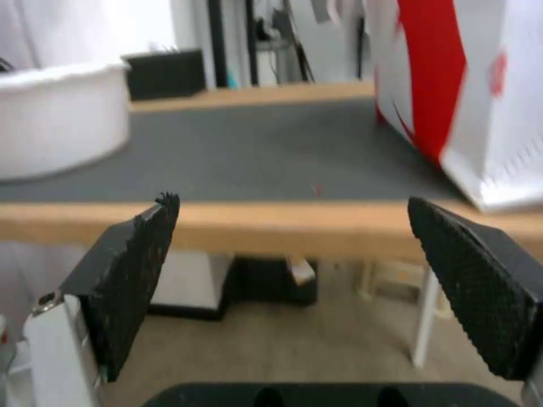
Let me know the depth of point 24,87. Measure in millimeters.
Answer: 313 mm
Between point 344,47 and point 29,288, which is further from where the shot was taken?
Answer: point 344,47
Does the camera see point 388,333 at a greater distance than point 40,209? Yes or no?
Answer: yes
Where along the depth axis is point 297,156, counting from the camera in millimeters?
Answer: 362 mm
please estimate depth for point 299,294
Measure in millimeters.
Answer: 1220 mm
Say how far point 24,87 is from point 344,47. Measure in millimeters.
Answer: 2889 mm
